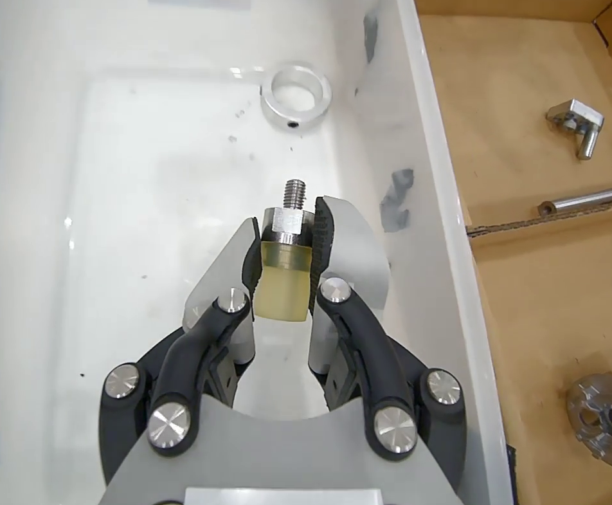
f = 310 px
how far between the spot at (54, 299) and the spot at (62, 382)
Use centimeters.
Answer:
4.3
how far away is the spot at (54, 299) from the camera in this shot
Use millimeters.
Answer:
165
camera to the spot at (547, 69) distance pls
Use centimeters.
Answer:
27.1
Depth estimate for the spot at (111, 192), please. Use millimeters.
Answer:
178
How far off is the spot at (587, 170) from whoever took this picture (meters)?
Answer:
0.255
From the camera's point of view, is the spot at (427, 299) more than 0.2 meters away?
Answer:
no
